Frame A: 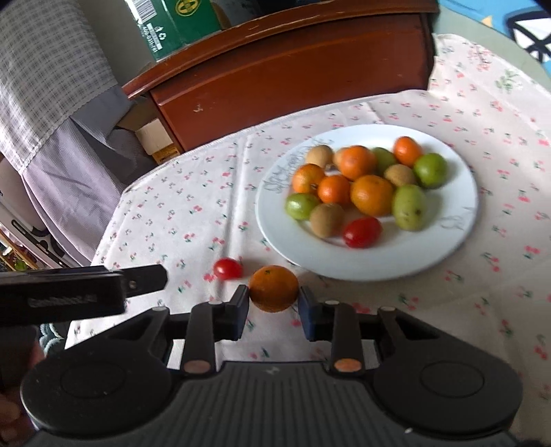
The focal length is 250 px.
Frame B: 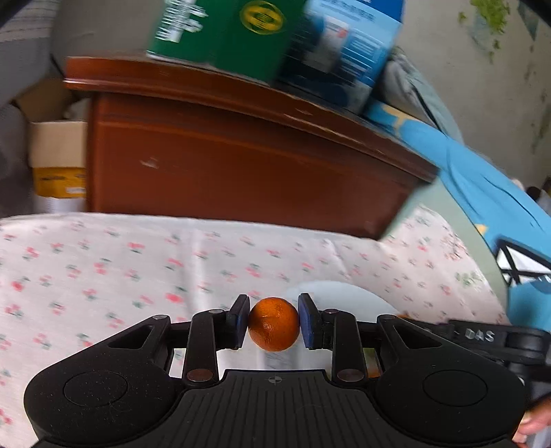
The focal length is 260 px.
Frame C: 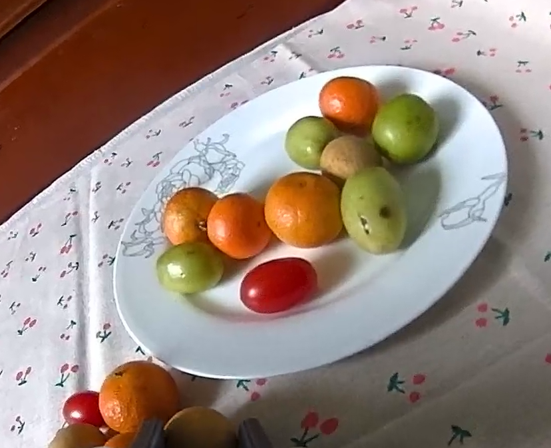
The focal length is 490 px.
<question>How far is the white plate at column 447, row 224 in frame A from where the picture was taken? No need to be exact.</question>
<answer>roughly 16 cm</answer>
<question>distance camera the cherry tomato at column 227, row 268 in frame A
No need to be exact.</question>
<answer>roughly 21 cm</answer>
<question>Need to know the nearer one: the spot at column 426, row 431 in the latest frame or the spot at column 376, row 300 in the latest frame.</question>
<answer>the spot at column 426, row 431 in the latest frame</answer>
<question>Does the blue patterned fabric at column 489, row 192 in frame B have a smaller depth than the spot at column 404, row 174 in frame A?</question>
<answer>no</answer>
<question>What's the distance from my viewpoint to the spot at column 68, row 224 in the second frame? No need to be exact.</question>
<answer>roughly 20 cm</answer>
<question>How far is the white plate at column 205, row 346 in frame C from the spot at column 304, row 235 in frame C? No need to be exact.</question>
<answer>roughly 6 cm</answer>
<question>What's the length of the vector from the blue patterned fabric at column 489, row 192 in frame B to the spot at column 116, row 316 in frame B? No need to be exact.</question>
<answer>roughly 47 cm</answer>
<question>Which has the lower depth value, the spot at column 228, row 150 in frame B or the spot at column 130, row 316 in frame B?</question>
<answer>the spot at column 130, row 316 in frame B</answer>
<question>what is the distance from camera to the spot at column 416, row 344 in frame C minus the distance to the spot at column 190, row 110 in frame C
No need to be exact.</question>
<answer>roughly -22 cm</answer>
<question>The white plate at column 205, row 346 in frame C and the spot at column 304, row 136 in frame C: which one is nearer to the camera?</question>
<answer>the white plate at column 205, row 346 in frame C</answer>
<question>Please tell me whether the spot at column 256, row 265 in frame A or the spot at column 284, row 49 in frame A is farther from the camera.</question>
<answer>the spot at column 284, row 49 in frame A</answer>
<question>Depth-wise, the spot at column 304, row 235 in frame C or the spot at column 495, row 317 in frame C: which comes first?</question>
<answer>the spot at column 495, row 317 in frame C</answer>
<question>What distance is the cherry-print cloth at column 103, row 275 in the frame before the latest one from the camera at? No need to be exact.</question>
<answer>roughly 19 cm</answer>
